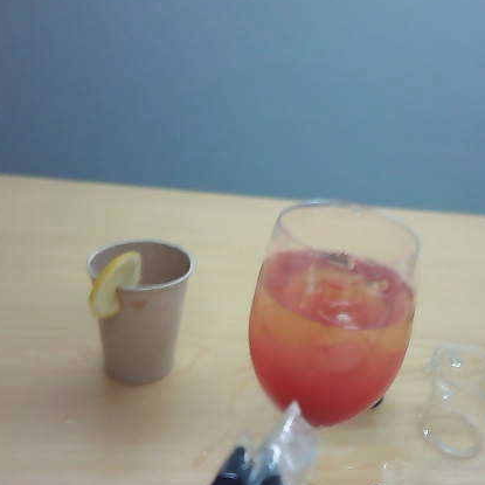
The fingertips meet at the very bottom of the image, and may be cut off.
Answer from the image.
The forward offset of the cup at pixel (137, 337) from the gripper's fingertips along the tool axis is 25 cm.
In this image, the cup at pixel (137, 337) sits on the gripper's left.
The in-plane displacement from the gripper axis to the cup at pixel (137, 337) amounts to 11 cm left and 16 cm down.
